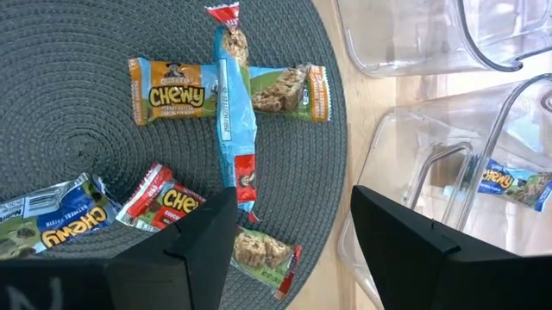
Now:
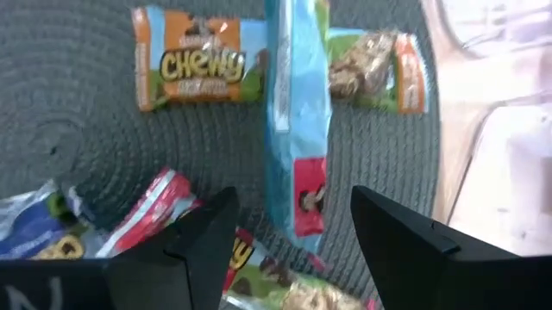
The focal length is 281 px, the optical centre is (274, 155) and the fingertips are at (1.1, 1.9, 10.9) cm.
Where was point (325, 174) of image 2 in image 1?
[254, 165]
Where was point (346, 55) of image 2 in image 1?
[272, 86]
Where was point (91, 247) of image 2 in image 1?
[110, 214]
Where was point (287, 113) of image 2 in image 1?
[229, 130]
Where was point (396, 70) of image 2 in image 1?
[309, 91]
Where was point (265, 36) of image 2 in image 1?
[216, 77]
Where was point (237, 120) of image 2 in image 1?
[202, 129]
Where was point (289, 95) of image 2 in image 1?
[229, 120]
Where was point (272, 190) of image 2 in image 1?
[223, 175]
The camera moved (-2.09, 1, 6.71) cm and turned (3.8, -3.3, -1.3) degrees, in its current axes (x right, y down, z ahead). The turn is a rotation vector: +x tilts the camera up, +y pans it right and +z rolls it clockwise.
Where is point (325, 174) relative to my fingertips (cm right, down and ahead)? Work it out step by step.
In image 1: (254, 165)
Lens distortion: small
Without the rotation = (254, 165) rotated by (-3.8, 3.3, 1.3) degrees = (270, 183)
Parallax in x = 270 - 325 = -55 px
Pixels from centre = 270 - 274 = -4 px
Depth = (focal length × move right - pixels from centre × move ahead) / parallax = (281 × (-2.09) - (-4) × 6.71) / (-55) = (-587.29 - (-26.84)) / (-55) = -560.45 / (-55) = 10.2 cm
Right of the camera = (x - centre x) × depth / focal length = (325 - 274) × 10.2 / 281 = 1.9 cm
Down from the camera = (y - centre y) × depth / focal length = (174 - 155) × 10.2 / 281 = 0.7 cm
Offset = (right, down, depth) - fingertips = (1.9, 0.7, 10.2) - (1.1, 1.9, 10.9) = (0.8, -1.2, -0.7) cm
Between the fingers? maybe
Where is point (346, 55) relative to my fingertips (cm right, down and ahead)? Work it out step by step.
In image 1: (272, 86)
Lens distortion: small
Without the rotation = (272, 86) rotated by (-3.8, 3.3, 1.3) degrees = (289, 106)
Parallax in x = 289 - 346 = -57 px
Pixels from centre = 289 - 274 = 15 px
Depth = (focal length × move right - pixels from centre × move ahead) / parallax = (281 × (-2.09) - 15 × 6.71) / (-57) = (-587.29 - 100.65) / (-57) = -687.94 / (-57) = 12.1 cm
Right of the camera = (x - centre x) × depth / focal length = (346 - 274) × 12.1 / 281 = 3.1 cm
Down from the camera = (y - centre y) × depth / focal length = (55 - 155) × 12.1 / 281 = -4.3 cm
Offset = (right, down, depth) - fingertips = (3.1, -4.3, 12.1) - (1.1, 1.9, 10.9) = (2.0, -6.2, 1.2) cm
Between the fingers? no
